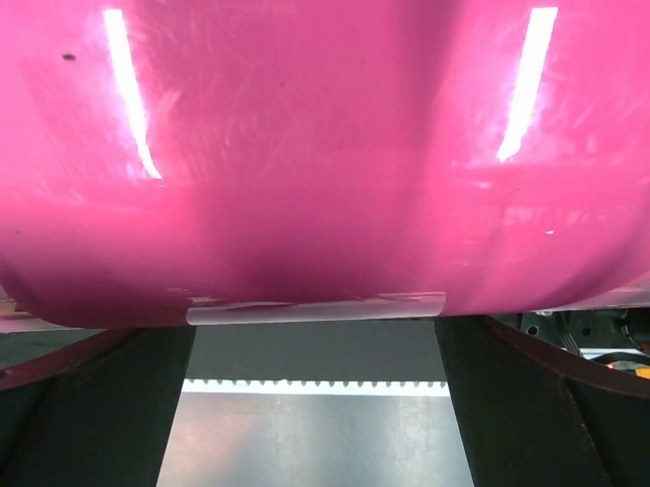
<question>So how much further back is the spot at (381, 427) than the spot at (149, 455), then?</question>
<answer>That's about 21.8 cm.</answer>
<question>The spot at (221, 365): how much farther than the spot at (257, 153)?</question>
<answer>Looks like 24.9 cm.</answer>
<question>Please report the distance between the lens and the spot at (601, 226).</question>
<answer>The spot at (601, 226) sits about 7.0 cm away.</answer>
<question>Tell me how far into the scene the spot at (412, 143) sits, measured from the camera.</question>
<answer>About 6.0 cm.</answer>
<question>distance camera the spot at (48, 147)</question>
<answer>That's 6.0 cm.</answer>
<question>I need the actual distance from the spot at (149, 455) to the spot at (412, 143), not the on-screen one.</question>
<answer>10.8 cm or so.</answer>
